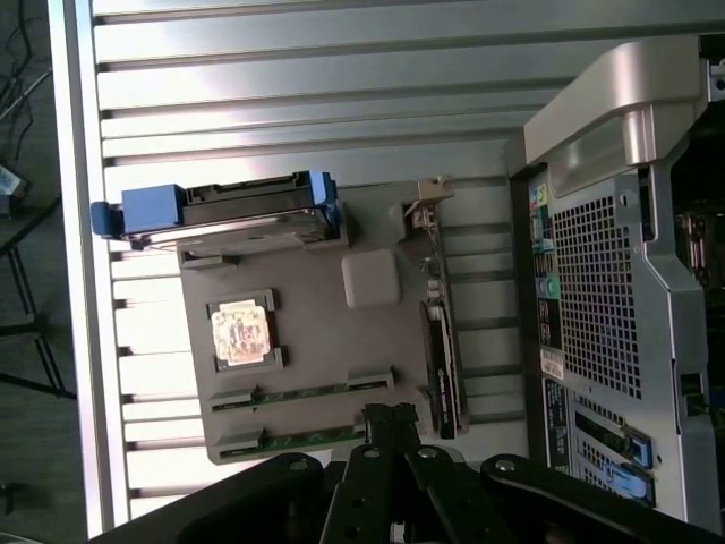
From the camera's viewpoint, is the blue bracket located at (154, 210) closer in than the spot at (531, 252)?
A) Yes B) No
A
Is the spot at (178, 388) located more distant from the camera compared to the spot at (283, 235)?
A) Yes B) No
A
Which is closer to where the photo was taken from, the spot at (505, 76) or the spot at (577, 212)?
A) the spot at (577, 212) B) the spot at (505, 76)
A
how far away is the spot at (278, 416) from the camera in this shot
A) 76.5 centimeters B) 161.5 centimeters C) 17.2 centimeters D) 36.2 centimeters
D
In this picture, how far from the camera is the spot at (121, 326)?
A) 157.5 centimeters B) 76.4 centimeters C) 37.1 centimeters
C
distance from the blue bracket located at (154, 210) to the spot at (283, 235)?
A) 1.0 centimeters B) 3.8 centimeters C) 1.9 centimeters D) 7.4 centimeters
D
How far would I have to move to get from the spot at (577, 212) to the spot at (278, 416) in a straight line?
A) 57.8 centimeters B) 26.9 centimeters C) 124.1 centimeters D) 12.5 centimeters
B
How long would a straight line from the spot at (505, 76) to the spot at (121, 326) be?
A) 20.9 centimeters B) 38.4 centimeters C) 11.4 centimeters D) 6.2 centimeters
B
